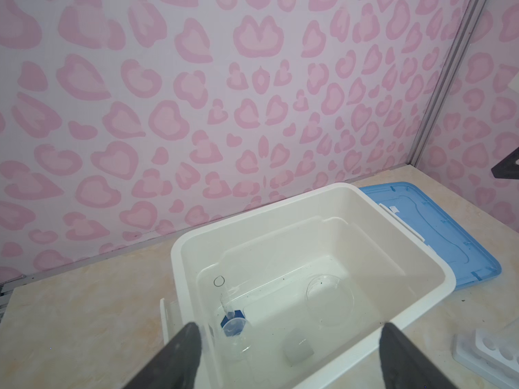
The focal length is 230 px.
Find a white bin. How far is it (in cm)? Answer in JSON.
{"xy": [327, 232], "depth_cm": 47.8}
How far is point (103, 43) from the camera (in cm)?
35.0
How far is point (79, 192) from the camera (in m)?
0.441
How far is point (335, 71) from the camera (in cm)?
55.0
